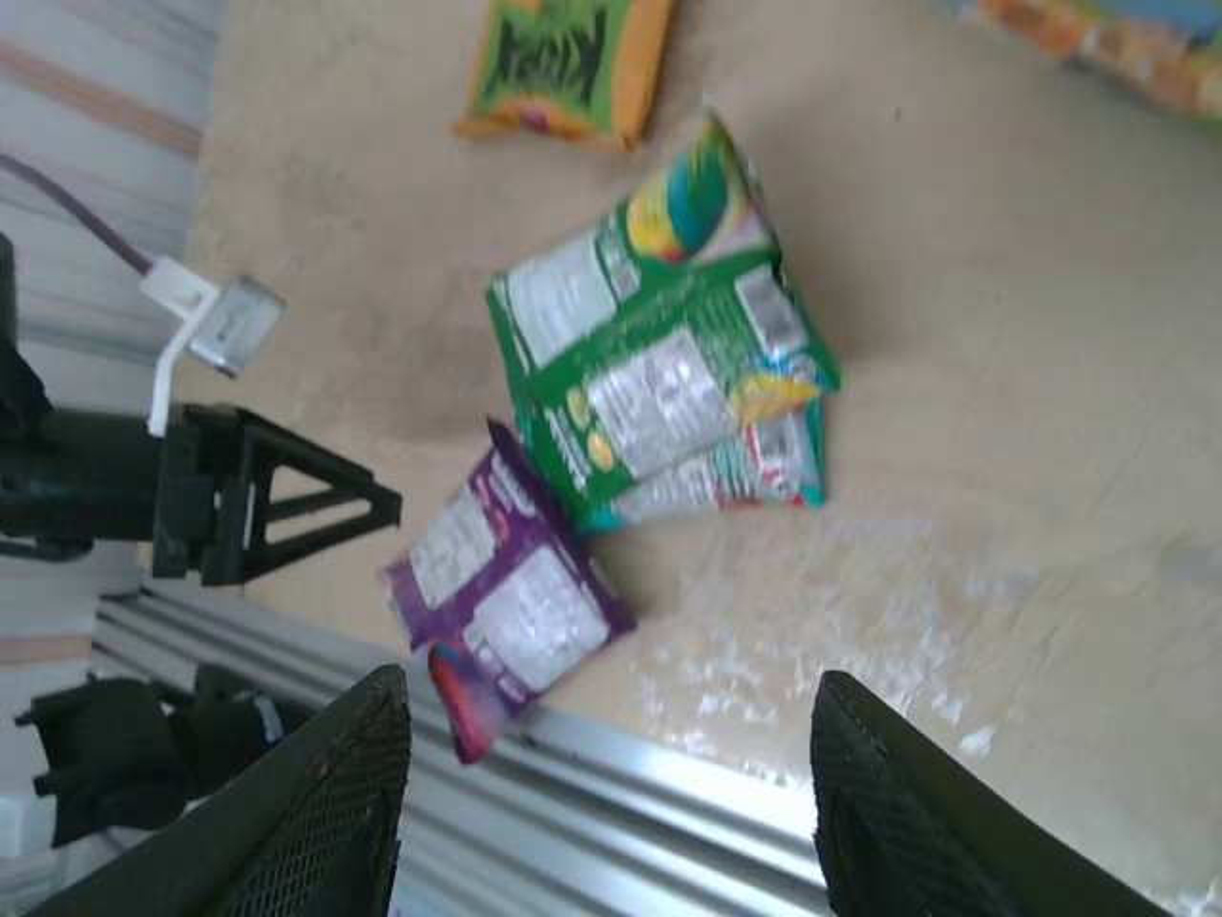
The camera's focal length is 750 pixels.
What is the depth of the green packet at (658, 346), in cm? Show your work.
Physical size ≈ 11.5 cm
Opposite edges: (598, 226), (709, 446)
Apparent size = sqrt((709 - 598)^2 + (446 - 226)^2) = 246 px
Distance from the camera = focal length * physical size / apparent size = 750 * 11.5 / 246 = 35.1 cm
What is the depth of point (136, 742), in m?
0.448
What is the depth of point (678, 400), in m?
0.329
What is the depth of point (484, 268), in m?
0.484
